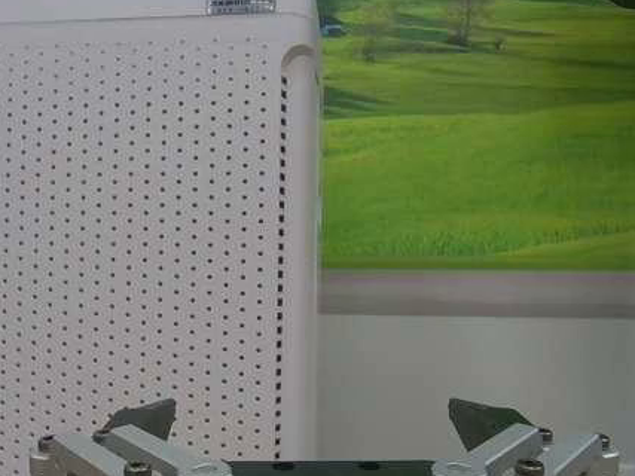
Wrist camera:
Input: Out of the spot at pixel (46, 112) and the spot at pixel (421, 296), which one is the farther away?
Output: the spot at pixel (421, 296)
